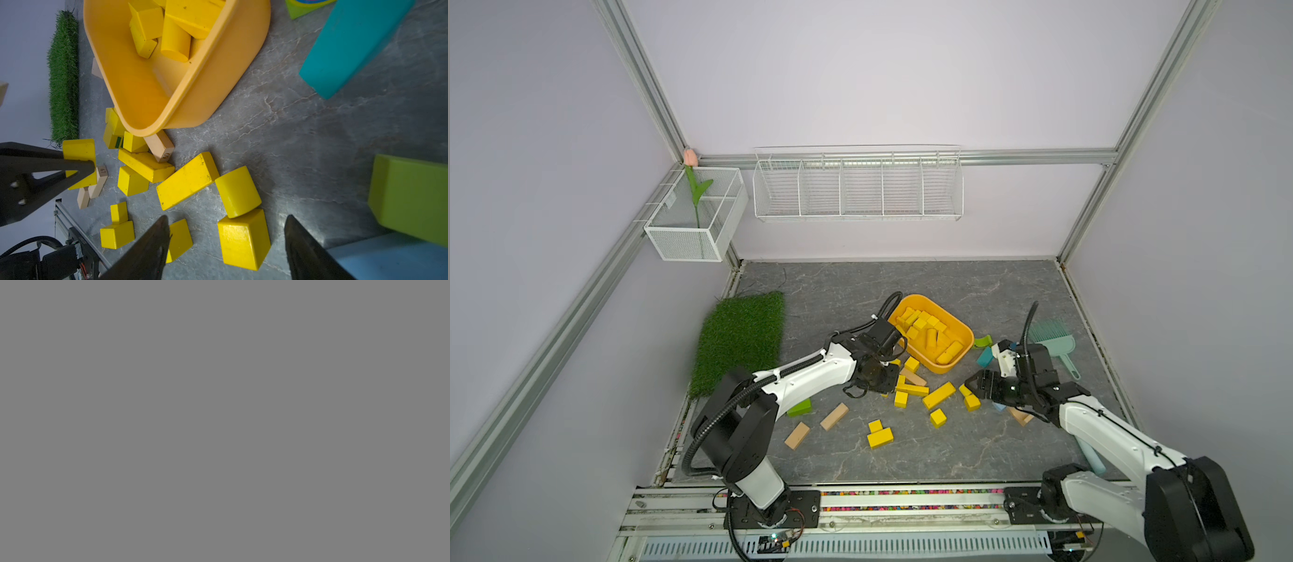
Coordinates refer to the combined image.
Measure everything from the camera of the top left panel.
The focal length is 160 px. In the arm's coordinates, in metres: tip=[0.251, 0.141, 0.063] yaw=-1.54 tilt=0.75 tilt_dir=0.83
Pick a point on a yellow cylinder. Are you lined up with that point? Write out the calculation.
Yellow cylinder: at (237, 192)
Spot straight below the gripper: (245, 210)
Offset right in the picture ≈ -0.008 m
Offset up in the picture ≈ 0.011 m
Picture right, in the arm's axes = (cos(yaw), sin(yaw)) = (cos(-1.54), sin(-1.54)) = (0.031, -1.000)
Picture up, in the arm's axes = (-sin(yaw), cos(yaw)) = (1.000, 0.031)
Move = offset right × picture right + offset up × picture up = -0.008 × (0.031, -1.000) + 0.011 × (1.000, 0.031) = (0.011, 0.008) m
Target = tip + move = (0.251, 0.141) + (0.011, 0.008) = (0.262, 0.149) m
Length of the move = √(0.011² + 0.008²) = 0.014 m
Lined up (within 0.02 m)? 0.014 < 0.02, so yes
